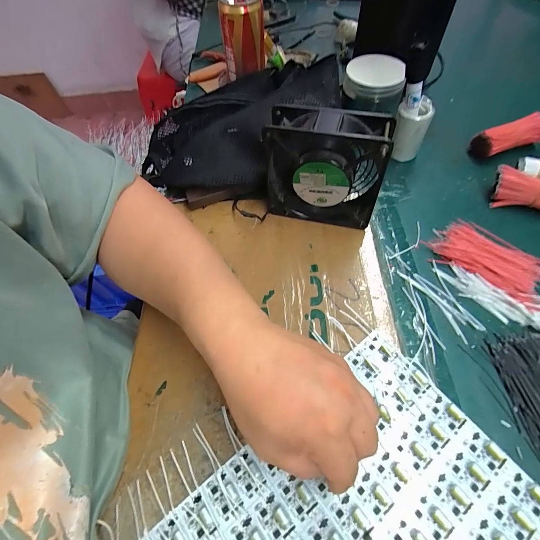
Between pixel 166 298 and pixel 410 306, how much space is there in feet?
0.784

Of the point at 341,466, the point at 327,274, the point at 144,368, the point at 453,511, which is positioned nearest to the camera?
the point at 341,466

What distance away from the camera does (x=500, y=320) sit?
290mm

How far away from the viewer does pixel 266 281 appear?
1.082ft

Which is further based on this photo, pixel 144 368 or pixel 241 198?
pixel 241 198

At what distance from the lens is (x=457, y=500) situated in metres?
0.223

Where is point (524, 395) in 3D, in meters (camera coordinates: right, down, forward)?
(0.217, 0.107, 0.255)

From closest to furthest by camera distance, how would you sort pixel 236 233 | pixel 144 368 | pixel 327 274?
1. pixel 144 368
2. pixel 327 274
3. pixel 236 233

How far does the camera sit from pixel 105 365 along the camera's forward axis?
289 millimetres

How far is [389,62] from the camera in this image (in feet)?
1.401

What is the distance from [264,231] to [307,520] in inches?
10.87

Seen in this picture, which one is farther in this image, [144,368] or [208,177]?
[208,177]

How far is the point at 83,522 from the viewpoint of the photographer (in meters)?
0.197

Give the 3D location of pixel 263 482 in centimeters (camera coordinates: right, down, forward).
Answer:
(-0.5, 16.9, 23.8)

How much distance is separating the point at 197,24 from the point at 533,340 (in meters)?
1.117

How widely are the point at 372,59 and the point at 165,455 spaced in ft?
1.773

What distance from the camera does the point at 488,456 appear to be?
236mm

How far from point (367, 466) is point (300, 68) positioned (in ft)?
1.556

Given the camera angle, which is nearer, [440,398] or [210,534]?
[210,534]

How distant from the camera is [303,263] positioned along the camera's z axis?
1.106ft

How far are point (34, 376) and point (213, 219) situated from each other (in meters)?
0.242

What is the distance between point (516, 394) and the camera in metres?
0.257

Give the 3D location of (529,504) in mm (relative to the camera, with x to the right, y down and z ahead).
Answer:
(191, 172, 220)
